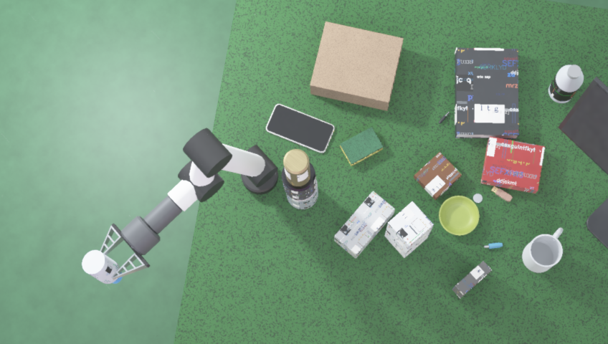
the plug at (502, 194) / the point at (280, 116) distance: 2 ft.
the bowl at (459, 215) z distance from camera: 9 ft.
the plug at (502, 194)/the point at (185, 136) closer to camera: The plug at (502, 194).
